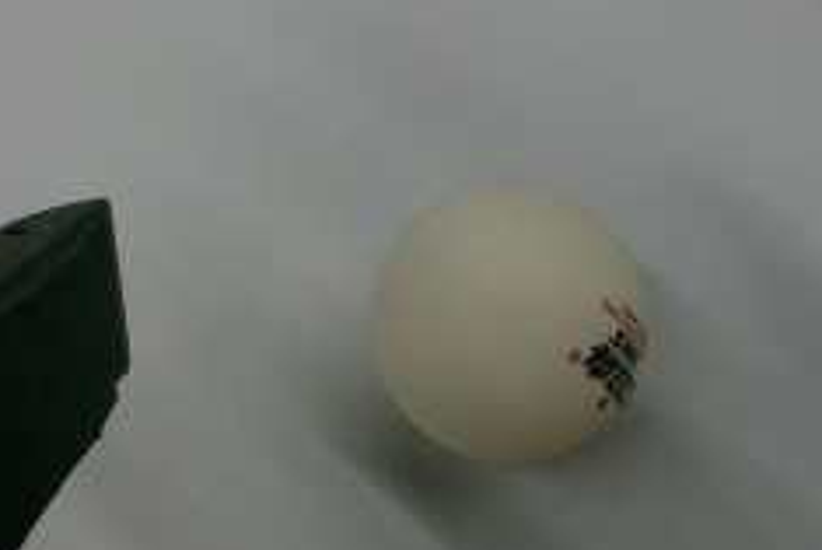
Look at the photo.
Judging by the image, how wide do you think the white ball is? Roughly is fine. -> 36 millimeters
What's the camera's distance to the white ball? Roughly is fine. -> 95 millimeters
